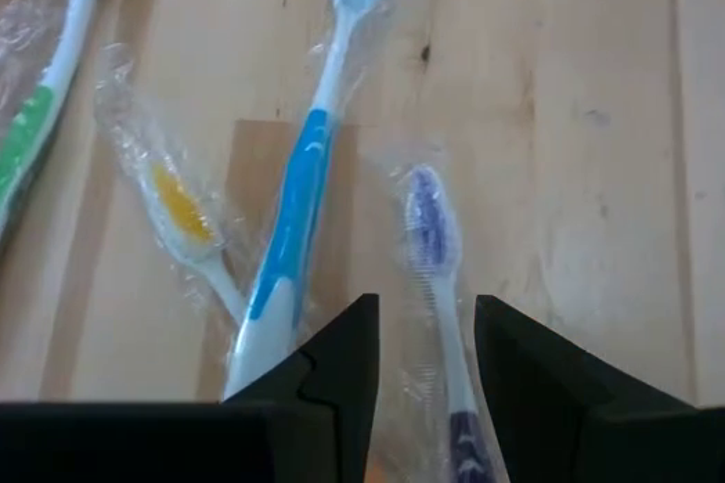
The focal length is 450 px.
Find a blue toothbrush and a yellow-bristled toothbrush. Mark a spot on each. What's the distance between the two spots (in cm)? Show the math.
Blue toothbrush: at (263, 345), depth ≈ 11.3 cm
Yellow-bristled toothbrush: at (183, 219), depth ≈ 13.0 cm
Offset across the image ≈ 4.3 cm
Depth offset = 13.0 - 11.3 = 1.7 cm
Straight-line distance = √(offset across the image² + depth offset²) = √(4.3² + 1.7²) = 4.6 cm
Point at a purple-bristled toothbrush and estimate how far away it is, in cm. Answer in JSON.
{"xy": [429, 217], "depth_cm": 12.8}
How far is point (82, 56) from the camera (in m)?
0.141
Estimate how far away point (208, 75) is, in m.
0.139
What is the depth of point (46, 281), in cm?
12.9
